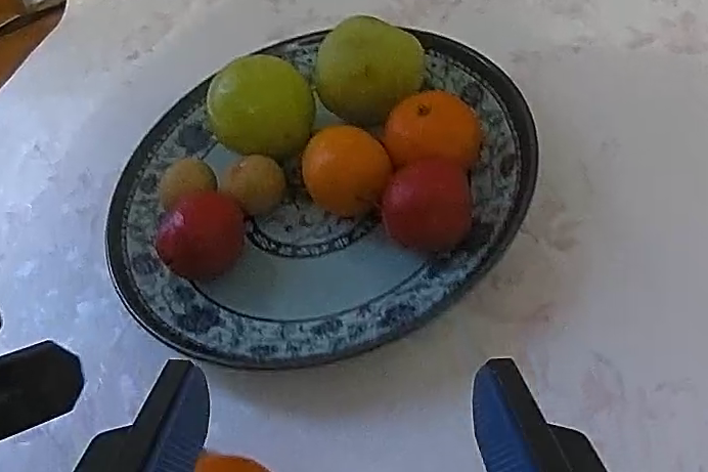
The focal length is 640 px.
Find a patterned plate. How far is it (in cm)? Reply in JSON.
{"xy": [317, 289], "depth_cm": 22.4}
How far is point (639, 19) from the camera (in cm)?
27.5
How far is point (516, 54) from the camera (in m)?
0.282
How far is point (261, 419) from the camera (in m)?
0.202
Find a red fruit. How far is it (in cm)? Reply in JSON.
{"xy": [425, 201], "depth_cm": 20.5}
